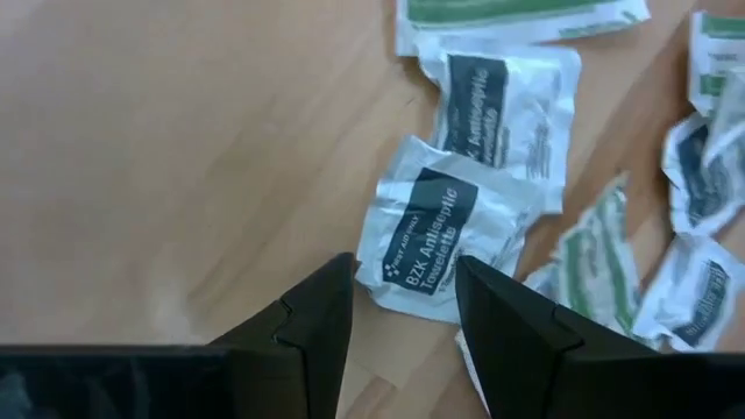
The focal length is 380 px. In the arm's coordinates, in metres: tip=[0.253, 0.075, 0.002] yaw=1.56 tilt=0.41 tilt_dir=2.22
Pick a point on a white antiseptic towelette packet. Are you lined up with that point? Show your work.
White antiseptic towelette packet: pixel (433, 234)
Where the gripper would land: (408, 277)
Error right in the image ~ 0.007 m
Error up in the image ~ 0.012 m
Image right, in the arm's axes = (cos(yaw), sin(yaw)) = (cos(1.56), sin(1.56)) = (0.011, 1.000)
Image up, in the arm's axes = (-sin(yaw), cos(yaw)) = (-1.000, 0.011)
Move = error right * image right + error up * image up = 0.007 * (0.011, 1.000) + 0.012 * (-1.000, 0.011) = (-0.012, 0.007) m
Goal = tip + move = (0.253, 0.075) + (-0.012, 0.007) = (0.241, 0.082) m
Length of the move = sqrt((-0.012)**2 + 0.007**2) = 0.014 m
Lined up (within 0.02 m)? 0.014 < 0.02, so yes
